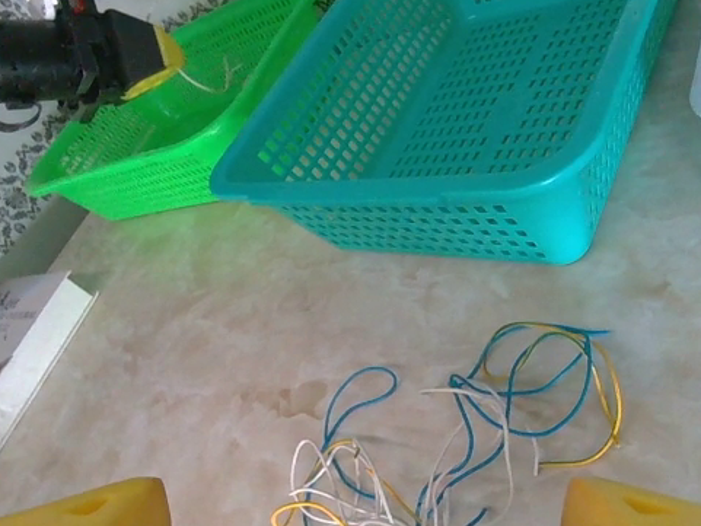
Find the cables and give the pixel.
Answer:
(451, 474)

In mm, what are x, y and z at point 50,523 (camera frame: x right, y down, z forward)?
(-39, 34, 73)

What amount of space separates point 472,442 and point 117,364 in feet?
1.16

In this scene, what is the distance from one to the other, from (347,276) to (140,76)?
0.23m

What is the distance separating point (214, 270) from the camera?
52.7 centimetres

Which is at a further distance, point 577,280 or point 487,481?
point 577,280

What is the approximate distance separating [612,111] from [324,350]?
23.2 centimetres

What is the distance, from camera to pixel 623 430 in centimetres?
25.4

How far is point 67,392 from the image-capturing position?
0.53m

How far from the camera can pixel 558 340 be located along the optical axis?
30.0 centimetres

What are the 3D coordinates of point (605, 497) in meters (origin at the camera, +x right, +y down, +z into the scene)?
(0.036, 0.033, 0.078)

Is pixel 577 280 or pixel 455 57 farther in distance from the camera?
pixel 455 57

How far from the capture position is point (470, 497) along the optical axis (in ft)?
0.89

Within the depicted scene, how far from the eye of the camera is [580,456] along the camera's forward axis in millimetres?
256

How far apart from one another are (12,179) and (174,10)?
1.032 feet

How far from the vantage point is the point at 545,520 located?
0.25 m

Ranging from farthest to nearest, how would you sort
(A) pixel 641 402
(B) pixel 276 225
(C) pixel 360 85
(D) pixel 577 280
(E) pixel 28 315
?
1. (E) pixel 28 315
2. (B) pixel 276 225
3. (C) pixel 360 85
4. (D) pixel 577 280
5. (A) pixel 641 402

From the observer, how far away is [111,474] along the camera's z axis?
1.392 feet
